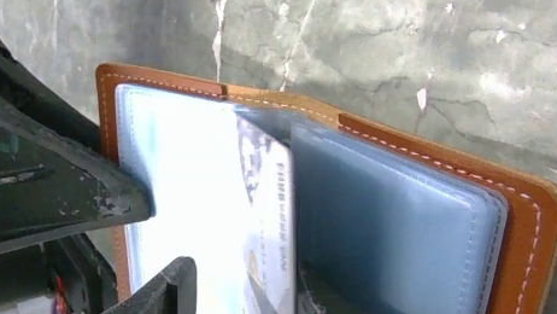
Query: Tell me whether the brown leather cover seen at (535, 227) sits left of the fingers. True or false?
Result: False
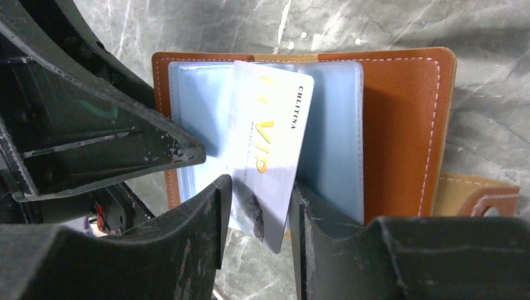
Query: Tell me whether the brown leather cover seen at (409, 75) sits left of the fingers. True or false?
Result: False
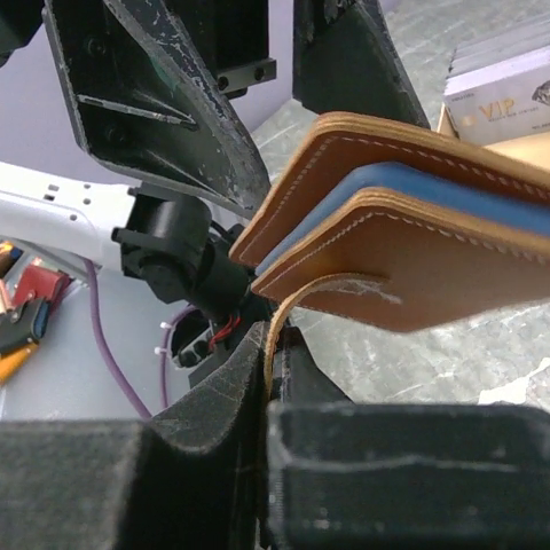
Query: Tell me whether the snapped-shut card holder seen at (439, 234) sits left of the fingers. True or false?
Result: False
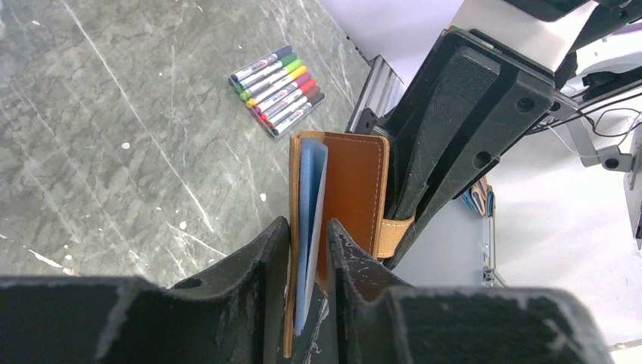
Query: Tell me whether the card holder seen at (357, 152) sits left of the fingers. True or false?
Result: False
